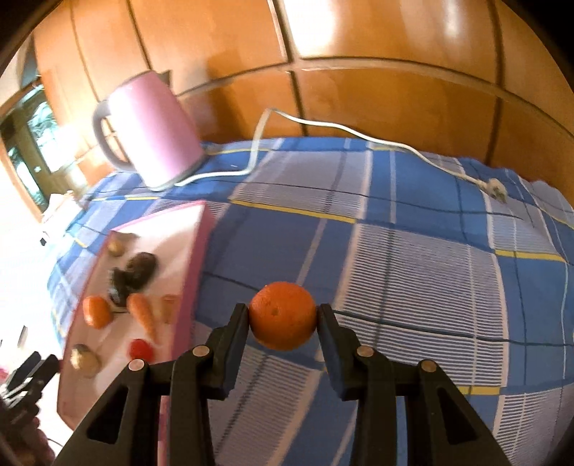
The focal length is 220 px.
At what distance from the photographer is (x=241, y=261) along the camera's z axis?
0.23 m

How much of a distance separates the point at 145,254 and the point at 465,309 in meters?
0.34

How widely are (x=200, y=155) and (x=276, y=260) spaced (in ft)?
1.02

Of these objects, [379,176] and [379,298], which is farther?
[379,176]

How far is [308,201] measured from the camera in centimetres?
26.9

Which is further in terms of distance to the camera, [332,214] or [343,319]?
[332,214]

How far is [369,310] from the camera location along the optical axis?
169mm

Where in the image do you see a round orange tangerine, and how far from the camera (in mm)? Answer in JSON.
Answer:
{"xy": [282, 315], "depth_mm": 106}

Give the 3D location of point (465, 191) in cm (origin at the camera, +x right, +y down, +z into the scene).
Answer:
(23.1, -7.4, 19.9)

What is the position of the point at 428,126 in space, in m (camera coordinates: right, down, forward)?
(0.263, -0.222, 0.285)

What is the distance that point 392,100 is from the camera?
0.931 ft

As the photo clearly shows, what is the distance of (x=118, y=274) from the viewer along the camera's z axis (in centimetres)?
19.8

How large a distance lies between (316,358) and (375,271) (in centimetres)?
9.6

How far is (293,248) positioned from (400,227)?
0.12 m

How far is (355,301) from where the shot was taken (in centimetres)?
17.7

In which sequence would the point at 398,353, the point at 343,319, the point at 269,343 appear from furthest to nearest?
the point at 343,319, the point at 398,353, the point at 269,343

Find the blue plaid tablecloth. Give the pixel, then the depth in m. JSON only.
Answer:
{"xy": [413, 258], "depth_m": 0.190}

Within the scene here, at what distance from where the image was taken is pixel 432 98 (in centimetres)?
24.2

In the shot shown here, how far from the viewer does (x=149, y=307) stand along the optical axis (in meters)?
0.19
